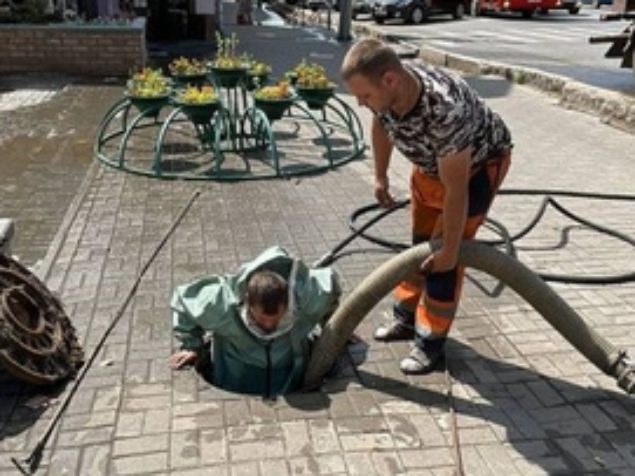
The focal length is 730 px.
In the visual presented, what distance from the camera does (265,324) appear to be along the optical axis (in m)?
3.23

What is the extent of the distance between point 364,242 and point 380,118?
6.52 feet

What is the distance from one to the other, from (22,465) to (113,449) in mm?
339

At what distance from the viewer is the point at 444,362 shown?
3.56 meters

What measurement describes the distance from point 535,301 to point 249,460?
149 cm

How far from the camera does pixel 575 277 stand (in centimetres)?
453

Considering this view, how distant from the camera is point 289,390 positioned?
3.33 metres

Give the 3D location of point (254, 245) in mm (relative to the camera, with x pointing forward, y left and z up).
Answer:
(5054, 437, -49)

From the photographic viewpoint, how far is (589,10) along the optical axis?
33073mm

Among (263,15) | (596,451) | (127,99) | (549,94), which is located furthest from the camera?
(263,15)

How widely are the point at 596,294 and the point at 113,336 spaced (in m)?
2.81

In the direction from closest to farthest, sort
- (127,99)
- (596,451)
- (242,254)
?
1. (596,451)
2. (242,254)
3. (127,99)

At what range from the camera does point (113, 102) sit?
10.3 meters

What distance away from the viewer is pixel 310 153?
7.52 m

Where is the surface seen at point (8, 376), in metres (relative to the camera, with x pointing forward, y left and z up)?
(3.45, 1.46, -0.65)

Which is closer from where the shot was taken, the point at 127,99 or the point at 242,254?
the point at 242,254

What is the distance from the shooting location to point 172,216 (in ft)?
18.3

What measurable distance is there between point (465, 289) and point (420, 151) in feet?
4.98

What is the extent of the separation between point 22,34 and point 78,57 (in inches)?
36.0

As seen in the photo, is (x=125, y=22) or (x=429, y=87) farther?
(x=125, y=22)

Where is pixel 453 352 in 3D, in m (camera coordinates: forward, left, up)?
(3.68, -0.69, -0.58)

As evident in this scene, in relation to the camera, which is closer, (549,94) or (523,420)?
(523,420)

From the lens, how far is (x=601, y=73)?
13.5 m
